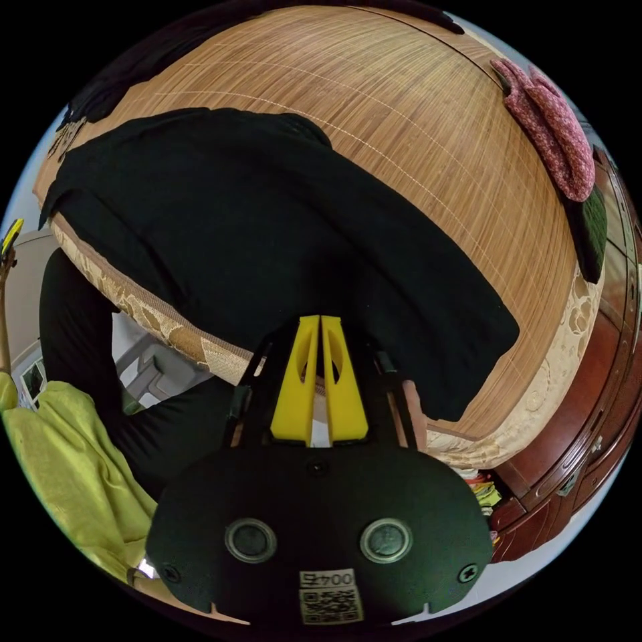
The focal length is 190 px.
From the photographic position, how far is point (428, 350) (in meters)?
0.22

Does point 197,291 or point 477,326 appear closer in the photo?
point 197,291

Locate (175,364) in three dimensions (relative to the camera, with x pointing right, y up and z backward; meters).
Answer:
(-0.783, -0.211, -0.786)

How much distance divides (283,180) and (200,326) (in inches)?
7.12

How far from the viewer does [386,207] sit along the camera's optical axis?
0.520 ft

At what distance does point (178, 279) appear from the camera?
0.17 meters

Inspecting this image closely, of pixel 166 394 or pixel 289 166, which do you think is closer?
pixel 289 166

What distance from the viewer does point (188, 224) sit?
0.491 feet

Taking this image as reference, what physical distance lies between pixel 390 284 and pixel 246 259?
0.15 meters

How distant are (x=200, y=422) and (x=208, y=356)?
6.35 inches

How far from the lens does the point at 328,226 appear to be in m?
0.17

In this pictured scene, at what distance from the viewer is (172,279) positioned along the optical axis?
0.17 m

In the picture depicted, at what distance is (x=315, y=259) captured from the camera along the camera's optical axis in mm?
176

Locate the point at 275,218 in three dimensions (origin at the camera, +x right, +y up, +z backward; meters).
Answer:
(-0.047, 0.102, -0.160)

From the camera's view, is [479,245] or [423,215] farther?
[479,245]

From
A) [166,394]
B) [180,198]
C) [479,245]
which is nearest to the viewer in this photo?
[180,198]

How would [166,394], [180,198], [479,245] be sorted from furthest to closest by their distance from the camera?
1. [166,394]
2. [479,245]
3. [180,198]

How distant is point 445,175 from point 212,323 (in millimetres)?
333

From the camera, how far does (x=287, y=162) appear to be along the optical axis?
142 millimetres

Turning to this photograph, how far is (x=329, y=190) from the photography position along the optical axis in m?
0.15

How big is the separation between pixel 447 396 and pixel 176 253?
1.411 feet

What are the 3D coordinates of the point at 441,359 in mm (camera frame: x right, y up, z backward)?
(168, -50, -230)

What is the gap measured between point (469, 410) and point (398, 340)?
0.935ft
